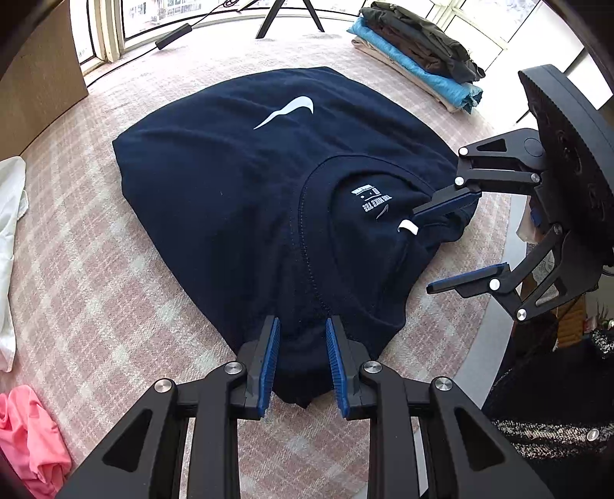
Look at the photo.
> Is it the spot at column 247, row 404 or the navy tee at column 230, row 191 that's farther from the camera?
the navy tee at column 230, row 191
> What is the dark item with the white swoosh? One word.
Shirt
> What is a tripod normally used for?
It is used to hold a camera or other device steady.
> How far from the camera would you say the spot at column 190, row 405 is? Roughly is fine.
approx. 6 centimetres
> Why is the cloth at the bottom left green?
The cloth at the bottom left is actually pink, not green.
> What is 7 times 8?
It's 56.
